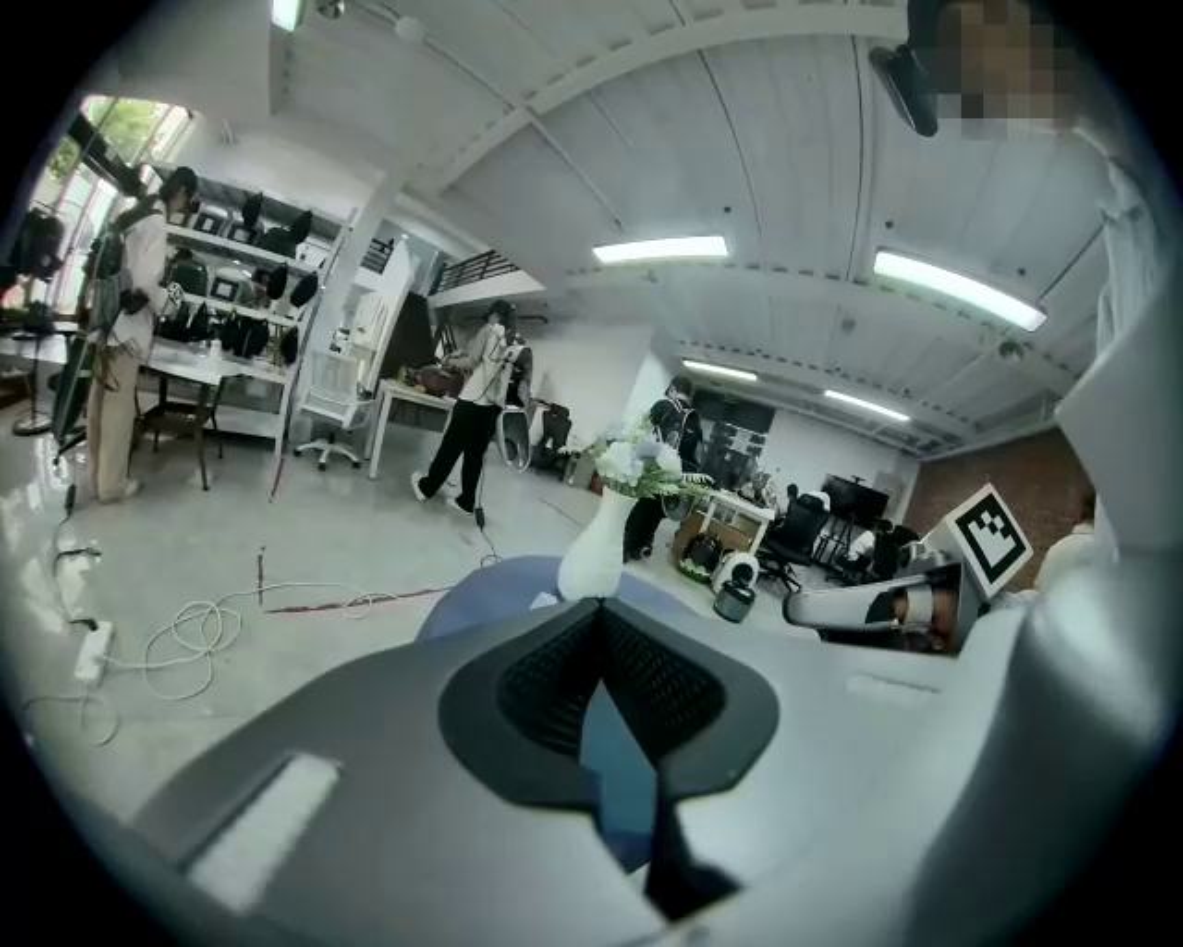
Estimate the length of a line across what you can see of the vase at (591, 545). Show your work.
Physical size: about 7.5 cm
Opposite edges: (575, 540), (621, 555)
Apparent size = sqrt((621 - 575)^2 + (555 - 540)^2) = 48 px
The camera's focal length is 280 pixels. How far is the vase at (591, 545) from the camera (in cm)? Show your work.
Depth = focal length * physical size / apparent size = 280 * 7.5 / 48 = 43.8 cm
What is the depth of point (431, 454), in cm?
299.5
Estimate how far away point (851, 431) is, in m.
3.79
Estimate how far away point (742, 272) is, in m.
2.10
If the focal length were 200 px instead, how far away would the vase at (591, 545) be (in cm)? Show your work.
Depth = focal length * physical size / apparent size = 200 * 7.5 / 48 = 31.2 cm
